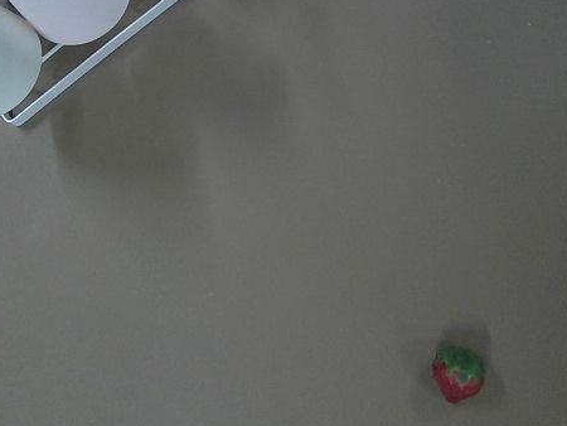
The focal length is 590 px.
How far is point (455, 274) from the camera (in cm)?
40.2
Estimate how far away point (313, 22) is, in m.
0.45
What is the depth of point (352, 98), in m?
0.43
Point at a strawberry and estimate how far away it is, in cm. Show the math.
Pixel: (459, 373)
Opposite edges: (434, 374), (484, 374)
Size in pixels = 484 - 434 = 50 px
Actual size ~ 3.0 cm
Distance = focal length * actual size / size in pixels = 590 * 3.0 / 50 = 35.4 cm
